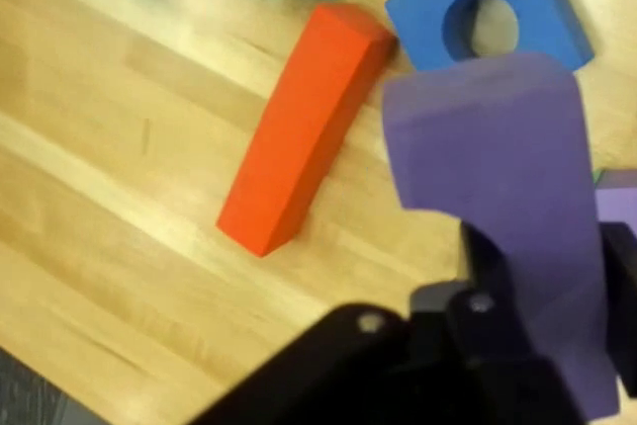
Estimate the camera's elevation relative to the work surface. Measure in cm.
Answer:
It's 38.5 cm up.
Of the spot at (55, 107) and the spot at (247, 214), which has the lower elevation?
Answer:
It's the spot at (55, 107).
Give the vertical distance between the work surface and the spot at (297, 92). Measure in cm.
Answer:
Its height is 3.6 cm.
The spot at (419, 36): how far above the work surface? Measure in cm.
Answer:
It's 3.7 cm up.
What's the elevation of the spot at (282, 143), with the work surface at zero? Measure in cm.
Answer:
Its height is 3.6 cm.
